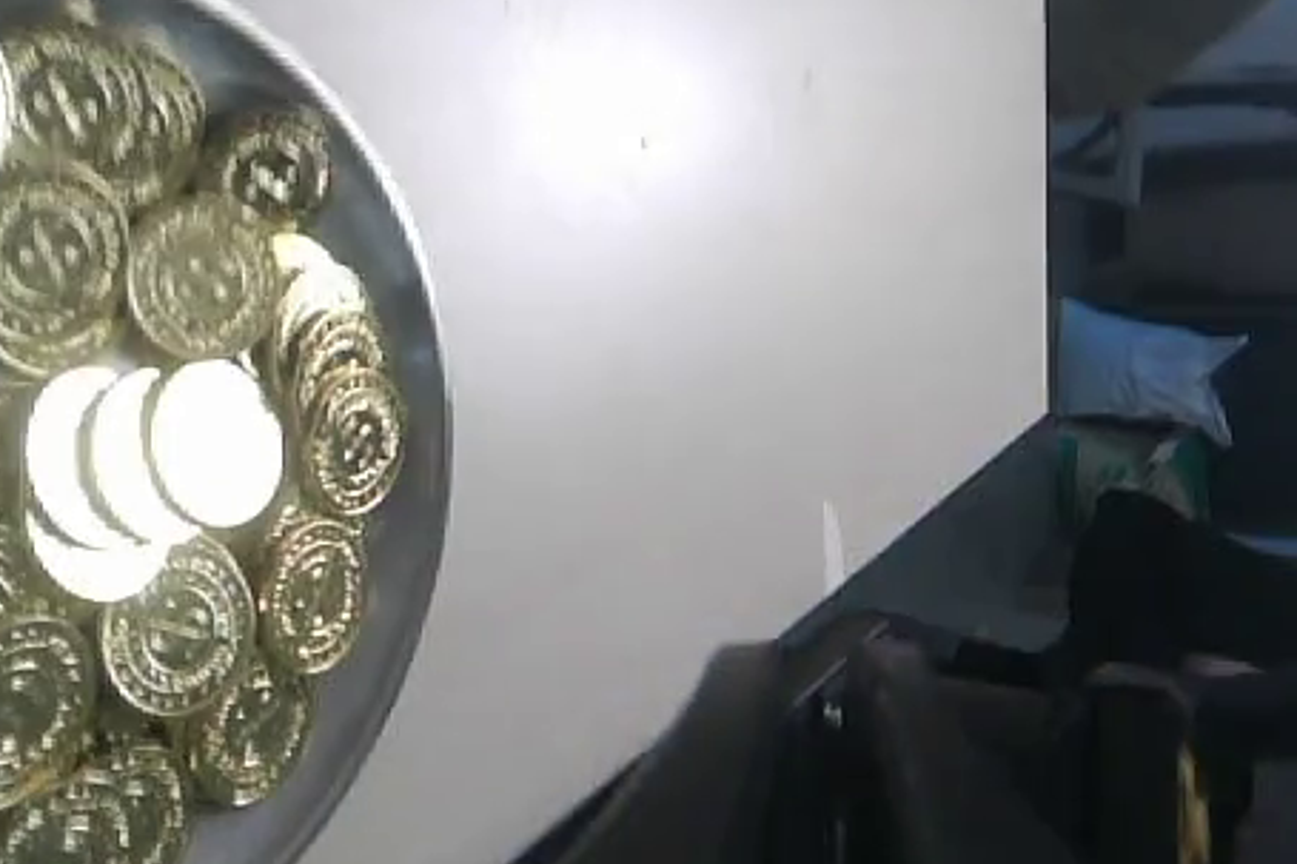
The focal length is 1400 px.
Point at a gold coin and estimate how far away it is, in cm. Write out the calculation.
Location: (9, 711)
Edges: (7, 625), (7, 805)
Size in pixels = 805 - 625 = 180 px
Real size ~ 3.1 cm
Depth = focal length * real size / size in pixels = 1400 * 3.1 / 180 = 24.1 cm
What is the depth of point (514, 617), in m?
0.40
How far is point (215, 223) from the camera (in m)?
0.29
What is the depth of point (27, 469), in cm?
25.0
